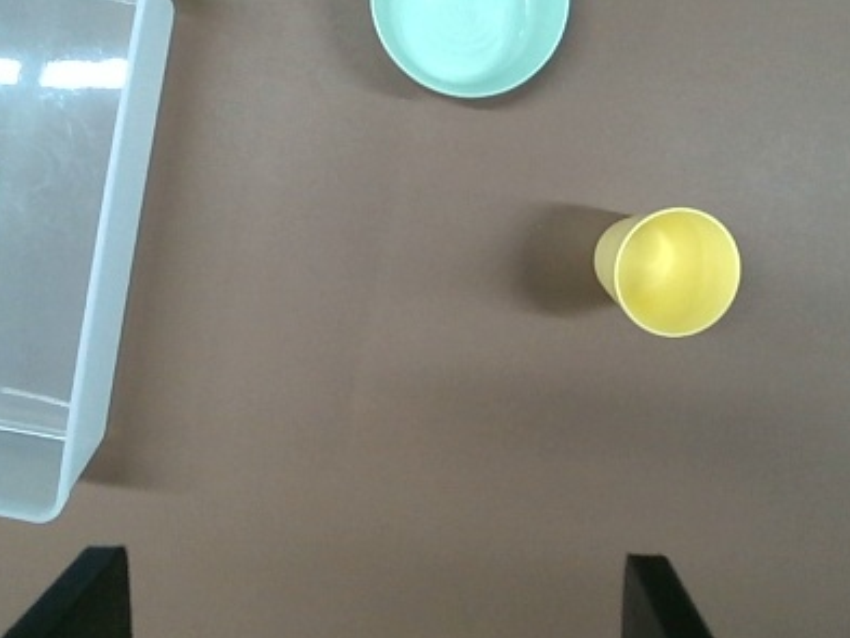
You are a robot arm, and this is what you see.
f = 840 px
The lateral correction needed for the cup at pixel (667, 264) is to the right.
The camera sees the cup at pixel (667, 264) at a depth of 57.0 cm.
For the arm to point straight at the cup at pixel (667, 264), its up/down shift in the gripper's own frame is 3.9 cm up.
